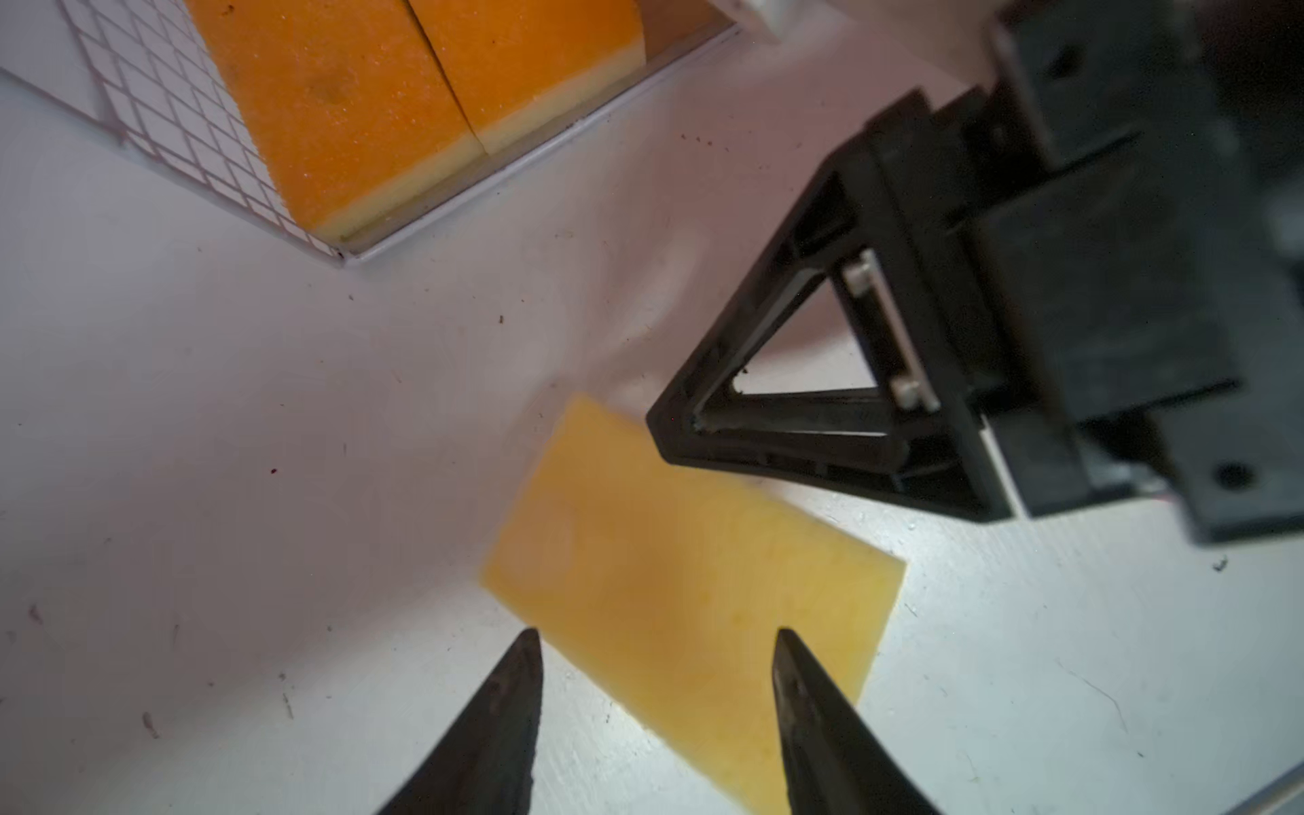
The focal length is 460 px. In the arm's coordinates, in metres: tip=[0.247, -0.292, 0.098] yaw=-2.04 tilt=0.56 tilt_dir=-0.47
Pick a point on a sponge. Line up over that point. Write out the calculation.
Sponge: at (350, 114)
Spot straight below the gripper: (652, 558)
Error right in the image ≈ -0.104 m
Error up in the image ≈ 0.150 m
Image right, in the arm's axes = (cos(yaw), sin(yaw)) = (cos(-2.04), sin(-2.04)) = (-0.452, -0.892)
Image up, in the arm's axes = (-sin(yaw), cos(yaw)) = (0.892, -0.452)
Move = error right × image right + error up × image up = -0.104 × (-0.452, -0.892) + 0.150 × (0.892, -0.452) = (0.181, 0.025) m
Goal = tip + move = (0.247, -0.292) + (0.181, 0.025) = (0.428, -0.267) m
Length of the move = √(0.181² + 0.025²) = 0.183 m
Lined up to begin with (within 0.02 m)? 0.183 ≥ 0.02, so no
